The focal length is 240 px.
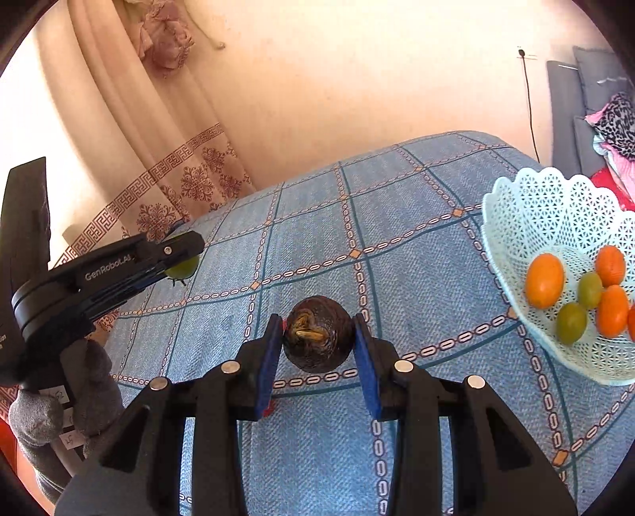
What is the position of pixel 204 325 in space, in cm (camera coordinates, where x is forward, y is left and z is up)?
(27.1, 13.6, -8.0)

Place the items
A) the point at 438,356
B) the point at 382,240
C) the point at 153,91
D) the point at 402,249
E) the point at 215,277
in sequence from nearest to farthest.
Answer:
the point at 438,356 → the point at 402,249 → the point at 382,240 → the point at 215,277 → the point at 153,91

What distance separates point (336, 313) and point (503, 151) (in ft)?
1.271

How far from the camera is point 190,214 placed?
0.716 meters

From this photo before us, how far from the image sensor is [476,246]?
203mm

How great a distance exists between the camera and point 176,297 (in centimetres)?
33.7

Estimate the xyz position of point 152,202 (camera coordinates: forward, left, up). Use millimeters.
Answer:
(561, 454, 162)

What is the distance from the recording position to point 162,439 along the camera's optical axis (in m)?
0.042

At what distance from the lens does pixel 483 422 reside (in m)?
0.045

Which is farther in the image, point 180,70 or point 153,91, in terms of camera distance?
point 180,70

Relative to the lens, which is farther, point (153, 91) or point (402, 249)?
point (153, 91)

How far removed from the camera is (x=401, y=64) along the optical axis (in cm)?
70.9

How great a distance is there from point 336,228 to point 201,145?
93.2 centimetres

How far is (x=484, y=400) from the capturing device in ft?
0.172

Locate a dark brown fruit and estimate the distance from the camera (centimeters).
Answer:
[319, 334], 10.7 centimeters

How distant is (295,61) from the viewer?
0.740 m

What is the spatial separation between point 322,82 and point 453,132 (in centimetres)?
66.7

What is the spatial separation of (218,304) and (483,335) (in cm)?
29.0
